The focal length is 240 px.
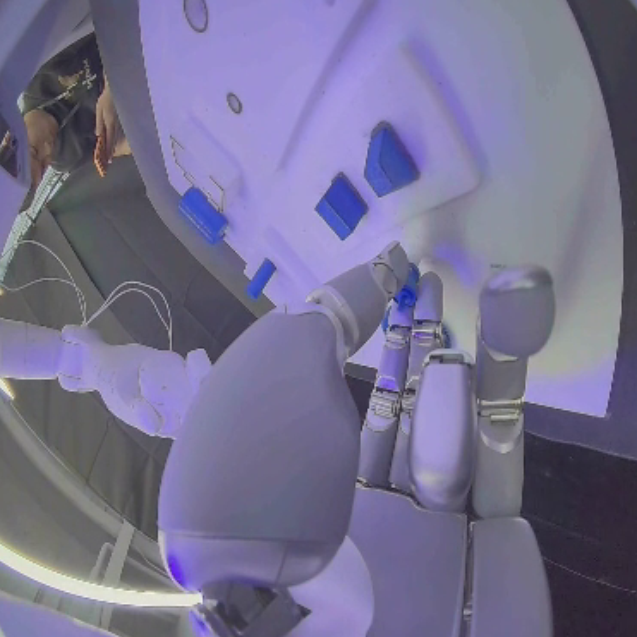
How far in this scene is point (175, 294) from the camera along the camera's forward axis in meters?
1.337

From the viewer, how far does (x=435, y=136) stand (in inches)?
2.84

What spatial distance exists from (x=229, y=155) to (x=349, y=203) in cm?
12.8

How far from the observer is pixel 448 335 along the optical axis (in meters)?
0.160

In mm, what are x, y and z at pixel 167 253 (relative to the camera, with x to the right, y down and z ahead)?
(-986, -357, 1344)

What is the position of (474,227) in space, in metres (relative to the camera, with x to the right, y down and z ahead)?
(0.072, -0.037, 0.091)

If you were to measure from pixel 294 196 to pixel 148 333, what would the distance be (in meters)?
1.387

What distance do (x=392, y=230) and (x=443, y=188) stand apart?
0.045 meters

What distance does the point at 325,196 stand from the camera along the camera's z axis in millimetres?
114

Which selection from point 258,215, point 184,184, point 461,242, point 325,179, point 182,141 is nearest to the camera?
point 461,242

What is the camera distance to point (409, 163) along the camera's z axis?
85mm

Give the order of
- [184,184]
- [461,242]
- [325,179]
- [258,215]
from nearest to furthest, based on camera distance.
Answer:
[461,242]
[325,179]
[258,215]
[184,184]

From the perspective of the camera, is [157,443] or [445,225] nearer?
[445,225]

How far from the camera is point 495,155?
0.064 meters

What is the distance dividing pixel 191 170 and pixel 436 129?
22.5cm

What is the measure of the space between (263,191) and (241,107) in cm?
6.7

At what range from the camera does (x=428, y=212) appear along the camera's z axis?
10.4 centimetres

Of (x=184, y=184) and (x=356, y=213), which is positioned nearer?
(x=356, y=213)

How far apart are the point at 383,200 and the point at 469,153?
0.156 ft

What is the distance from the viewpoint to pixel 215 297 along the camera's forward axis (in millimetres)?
1427

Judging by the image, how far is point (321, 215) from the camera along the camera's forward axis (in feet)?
0.402

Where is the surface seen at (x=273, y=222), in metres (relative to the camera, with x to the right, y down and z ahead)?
(-0.043, -0.073, 0.215)

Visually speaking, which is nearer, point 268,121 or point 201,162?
point 268,121
